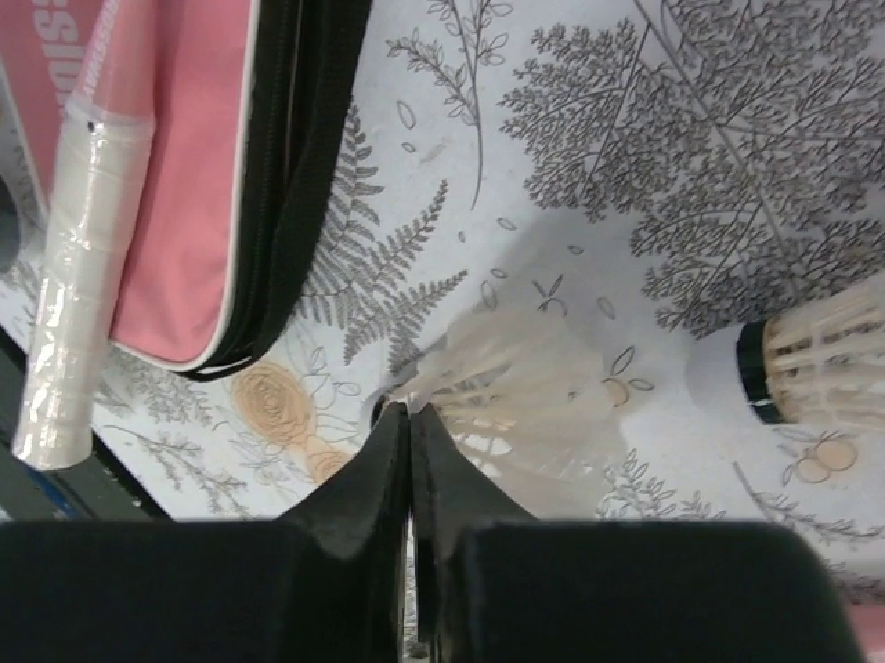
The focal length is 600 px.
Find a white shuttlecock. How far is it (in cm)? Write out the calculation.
Position in the image: (509, 383)
Edge pixels: (500, 438), (554, 317)
Size in the image = √((554 − 500)² + (438 − 317)²) = 133 px
True size ≈ 4.4 cm
Distance from the camera = focal length × true size / size in the image = 600 × 4.4 / 133 = 19.8 cm
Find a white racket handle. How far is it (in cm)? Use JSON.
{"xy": [101, 158], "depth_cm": 18.2}
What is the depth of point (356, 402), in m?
0.23
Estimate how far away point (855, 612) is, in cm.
16.9
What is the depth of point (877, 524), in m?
0.17
